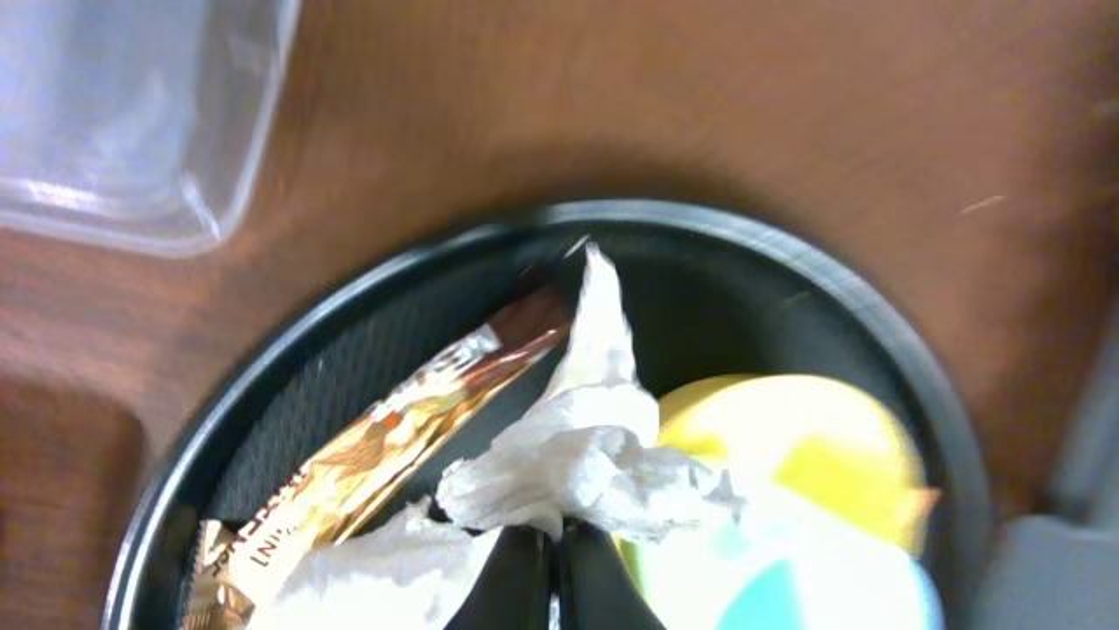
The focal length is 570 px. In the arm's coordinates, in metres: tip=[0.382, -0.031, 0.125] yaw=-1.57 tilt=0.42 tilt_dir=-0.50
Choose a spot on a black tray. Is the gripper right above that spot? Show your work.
Black tray: pixel (743, 303)
Where the gripper would land: (494, 385)
Error right in the image ≈ 0.110 m
Error up in the image ≈ 0.027 m
Image right, in the arm's axes = (cos(yaw), sin(yaw)) = (cos(-1.57), sin(-1.57)) = (0.001, -1.000)
Image up, in the arm's axes = (-sin(yaw), cos(yaw)) = (1.000, 0.001)
Move = error right × image right + error up × image up = 0.110 × (0.001, -1.000) + 0.027 × (1.000, 0.001) = (0.027, -0.110) m
New position = tip + move = (0.382, -0.031) + (0.027, -0.110) = (0.409, -0.141) m
Distance to move = √(0.027² + (-0.110)²) = 0.113 m
Lined up (within 0.02 m)? 0.113 ≥ 0.02, so no
